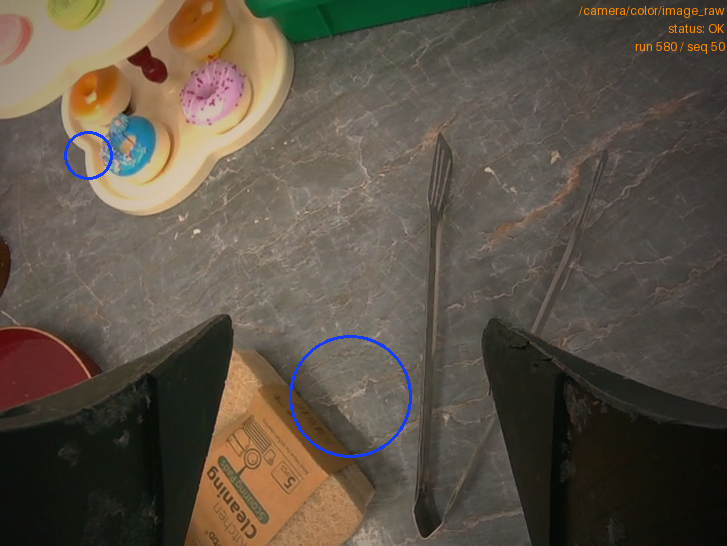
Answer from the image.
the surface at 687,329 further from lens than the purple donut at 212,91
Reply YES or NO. NO
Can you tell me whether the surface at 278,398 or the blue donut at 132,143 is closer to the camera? The surface at 278,398
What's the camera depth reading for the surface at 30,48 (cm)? 33.9 cm
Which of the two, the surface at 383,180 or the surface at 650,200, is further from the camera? The surface at 383,180
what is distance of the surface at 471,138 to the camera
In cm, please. 35.3 cm
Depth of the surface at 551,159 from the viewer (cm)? 33.0 cm
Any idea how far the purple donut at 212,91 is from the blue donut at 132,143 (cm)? 9.5 cm
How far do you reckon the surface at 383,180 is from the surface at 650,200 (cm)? 19.4 cm
